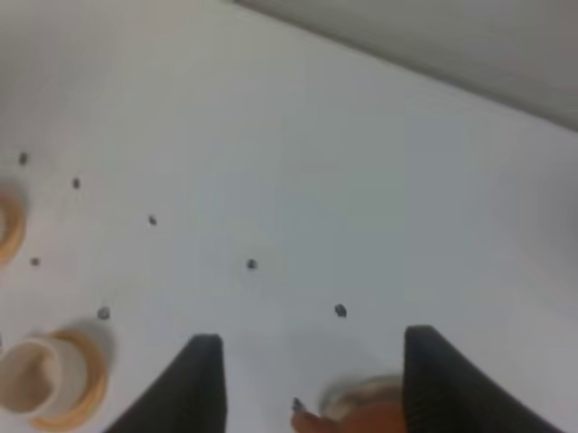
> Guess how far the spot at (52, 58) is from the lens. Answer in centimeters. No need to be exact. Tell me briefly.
The spot at (52, 58) appears at a camera distance of 52 cm.
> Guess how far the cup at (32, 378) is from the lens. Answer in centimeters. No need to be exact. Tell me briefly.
The cup at (32, 378) appears at a camera distance of 42 cm.
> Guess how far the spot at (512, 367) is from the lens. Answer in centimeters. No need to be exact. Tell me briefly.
The spot at (512, 367) appears at a camera distance of 37 cm.
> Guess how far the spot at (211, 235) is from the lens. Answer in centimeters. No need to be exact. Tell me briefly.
The spot at (211, 235) appears at a camera distance of 43 cm.
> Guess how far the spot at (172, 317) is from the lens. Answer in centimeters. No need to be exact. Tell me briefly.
The spot at (172, 317) appears at a camera distance of 42 cm.
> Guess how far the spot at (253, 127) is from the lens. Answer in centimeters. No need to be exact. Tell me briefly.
The spot at (253, 127) appears at a camera distance of 46 cm.
